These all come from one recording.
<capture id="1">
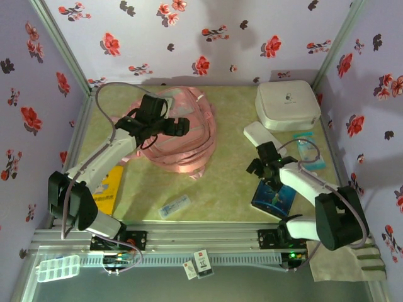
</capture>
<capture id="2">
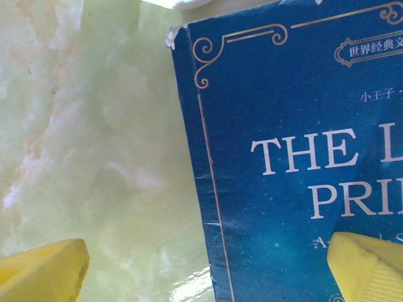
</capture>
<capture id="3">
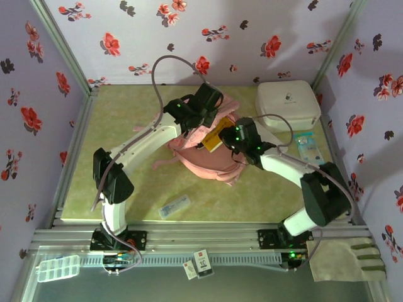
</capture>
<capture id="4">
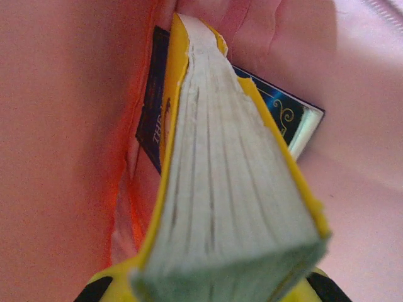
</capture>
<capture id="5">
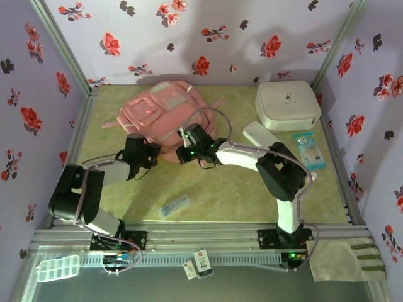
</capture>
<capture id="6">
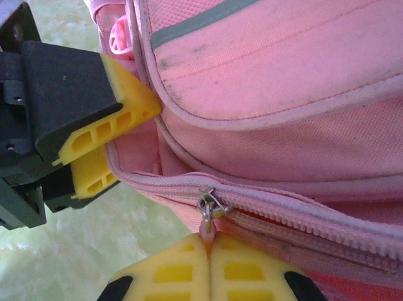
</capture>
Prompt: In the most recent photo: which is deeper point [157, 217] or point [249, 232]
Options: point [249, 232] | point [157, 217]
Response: point [157, 217]

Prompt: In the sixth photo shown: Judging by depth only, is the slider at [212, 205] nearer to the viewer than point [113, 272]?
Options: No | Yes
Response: Yes

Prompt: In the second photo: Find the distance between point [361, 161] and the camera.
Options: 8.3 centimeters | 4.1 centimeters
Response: 8.3 centimeters

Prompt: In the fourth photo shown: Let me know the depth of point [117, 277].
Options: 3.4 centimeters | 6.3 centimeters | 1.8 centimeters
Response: 6.3 centimeters

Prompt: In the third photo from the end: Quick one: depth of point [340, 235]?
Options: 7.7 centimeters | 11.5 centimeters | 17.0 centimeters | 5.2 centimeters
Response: 17.0 centimeters

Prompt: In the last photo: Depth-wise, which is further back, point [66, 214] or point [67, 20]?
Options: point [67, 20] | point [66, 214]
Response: point [67, 20]

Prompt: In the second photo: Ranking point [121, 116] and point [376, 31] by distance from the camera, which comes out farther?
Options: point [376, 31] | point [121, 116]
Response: point [121, 116]

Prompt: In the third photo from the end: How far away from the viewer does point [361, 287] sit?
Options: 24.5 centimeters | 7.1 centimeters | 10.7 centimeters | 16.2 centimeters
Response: 16.2 centimeters

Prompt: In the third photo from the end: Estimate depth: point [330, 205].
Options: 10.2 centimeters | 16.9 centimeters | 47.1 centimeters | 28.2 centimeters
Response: 16.9 centimeters

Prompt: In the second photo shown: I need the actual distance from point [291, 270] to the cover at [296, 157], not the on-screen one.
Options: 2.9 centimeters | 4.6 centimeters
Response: 4.6 centimeters

